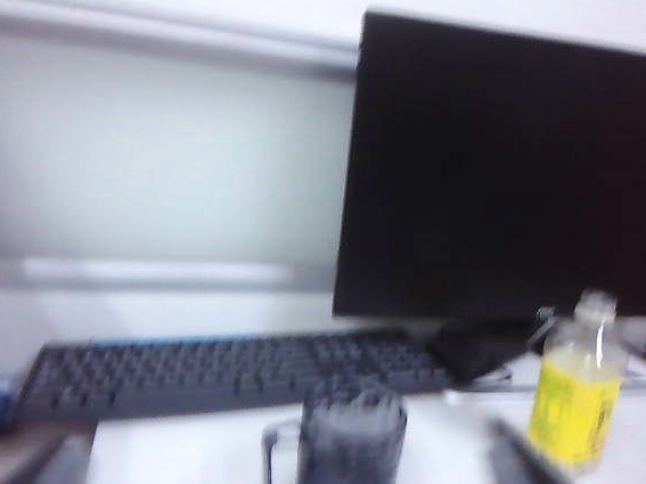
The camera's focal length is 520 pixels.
Now determine: the bottle seen at (580, 399) or pixel (162, 14), which is farther from the camera? I think pixel (162, 14).
In this image, is the cup seen at (352, 444) over 0.2 metres away from the camera? (yes/no) Yes
Need the camera-distance difference: pixel (309, 72) minus pixel (598, 419). (Unit: m) by 0.135 metres
Which is nearer in depth, pixel (375, 40) or pixel (598, 268)? That would be pixel (375, 40).
Range to pixel (280, 75), in m? Its depth is about 0.586 metres.
Guess how far pixel (217, 396) is from the lens. (Unit: m) 0.512 metres, roughly.
The cup seen at (352, 444) is how far from pixel (162, 14), in m? Just about 0.444 metres.
